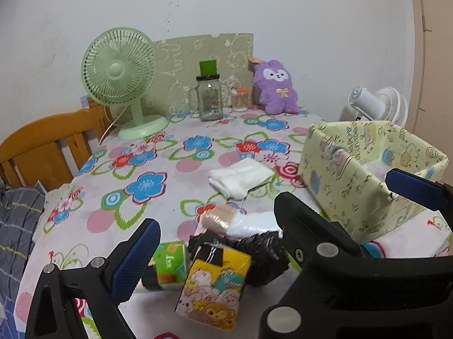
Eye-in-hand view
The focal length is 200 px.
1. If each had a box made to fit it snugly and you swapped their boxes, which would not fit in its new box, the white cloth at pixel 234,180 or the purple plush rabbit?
the purple plush rabbit
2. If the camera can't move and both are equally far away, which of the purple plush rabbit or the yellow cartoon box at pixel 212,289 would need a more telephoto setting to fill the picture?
the yellow cartoon box
